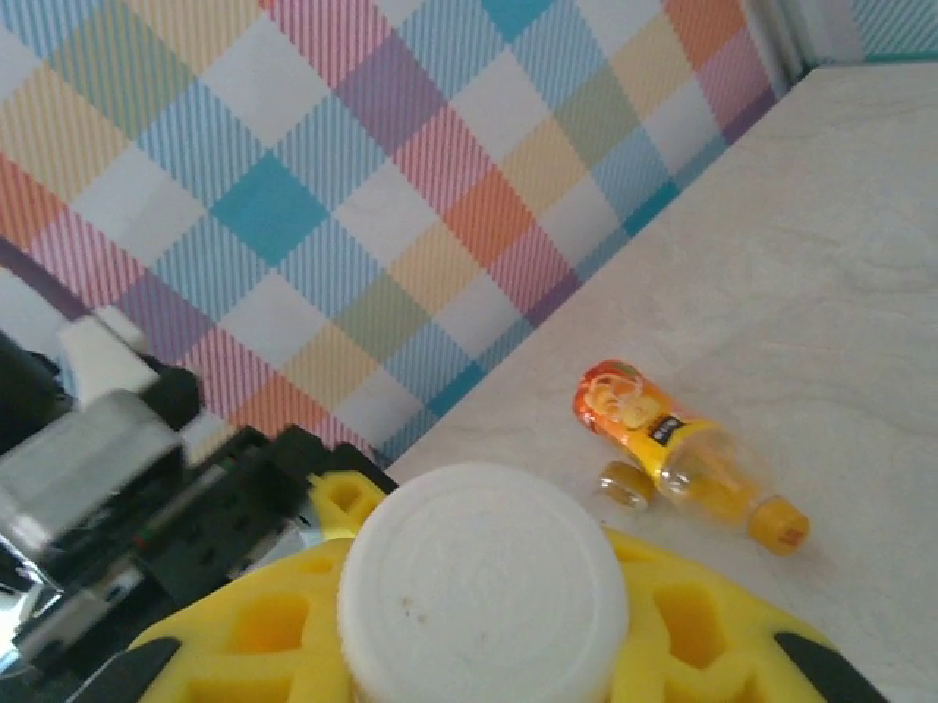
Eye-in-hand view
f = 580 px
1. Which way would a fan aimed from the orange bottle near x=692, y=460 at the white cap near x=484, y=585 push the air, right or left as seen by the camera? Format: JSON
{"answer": "left"}
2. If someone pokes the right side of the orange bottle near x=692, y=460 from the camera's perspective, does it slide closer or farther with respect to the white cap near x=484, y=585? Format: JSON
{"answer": "closer"}
